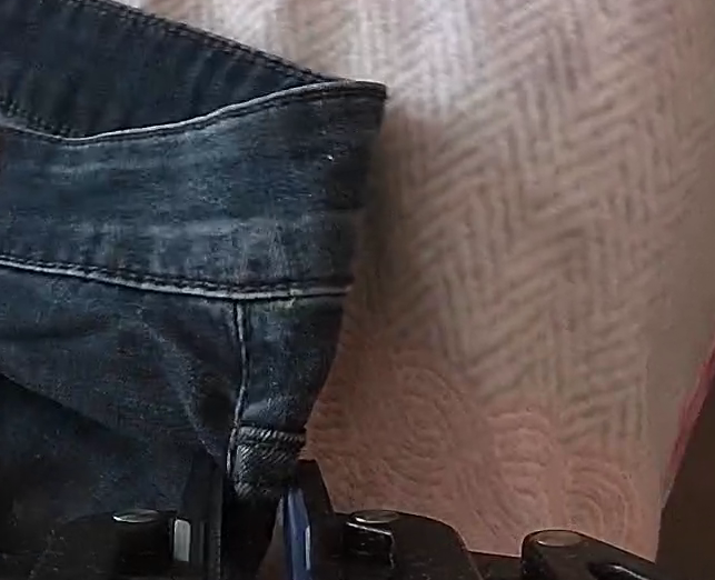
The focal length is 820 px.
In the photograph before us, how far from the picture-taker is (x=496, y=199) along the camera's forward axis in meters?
0.190

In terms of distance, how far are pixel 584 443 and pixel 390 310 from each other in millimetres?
55

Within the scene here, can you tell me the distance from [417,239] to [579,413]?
2.17 inches

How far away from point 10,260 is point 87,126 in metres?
0.042

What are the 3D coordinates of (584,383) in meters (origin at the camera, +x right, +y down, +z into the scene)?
(0.052, 0.021, 0.186)

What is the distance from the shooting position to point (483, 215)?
0.190m

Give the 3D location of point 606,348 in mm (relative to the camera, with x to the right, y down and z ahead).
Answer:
(58, 13, 187)

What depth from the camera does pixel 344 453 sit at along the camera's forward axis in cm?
19.0

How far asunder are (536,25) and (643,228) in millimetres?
54

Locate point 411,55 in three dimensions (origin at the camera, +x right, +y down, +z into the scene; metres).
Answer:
(0.014, -0.057, 0.199)

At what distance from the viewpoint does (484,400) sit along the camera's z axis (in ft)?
0.614

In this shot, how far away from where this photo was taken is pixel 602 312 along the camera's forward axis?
188 mm

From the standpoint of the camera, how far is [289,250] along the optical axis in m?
0.167

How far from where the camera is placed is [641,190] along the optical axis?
189mm

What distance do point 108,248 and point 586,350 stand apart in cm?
11.3

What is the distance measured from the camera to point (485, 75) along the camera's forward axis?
0.634 ft

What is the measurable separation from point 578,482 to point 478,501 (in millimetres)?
24

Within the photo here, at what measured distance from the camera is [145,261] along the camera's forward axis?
177 mm
